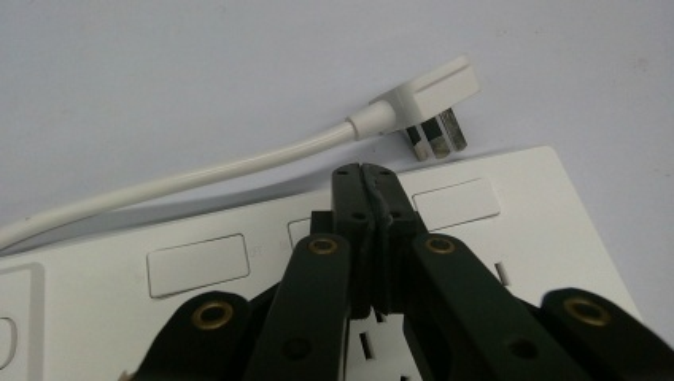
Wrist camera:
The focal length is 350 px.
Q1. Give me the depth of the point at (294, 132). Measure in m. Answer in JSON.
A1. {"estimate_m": 0.154}

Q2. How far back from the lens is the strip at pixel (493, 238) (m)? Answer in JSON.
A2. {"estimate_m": 0.118}

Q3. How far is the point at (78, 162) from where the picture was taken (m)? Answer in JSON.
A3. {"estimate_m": 0.140}

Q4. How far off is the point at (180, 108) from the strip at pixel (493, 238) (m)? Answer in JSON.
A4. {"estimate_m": 0.139}

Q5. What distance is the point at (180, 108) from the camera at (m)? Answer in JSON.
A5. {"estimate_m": 0.153}

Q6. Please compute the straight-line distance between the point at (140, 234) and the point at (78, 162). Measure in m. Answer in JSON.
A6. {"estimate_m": 0.060}

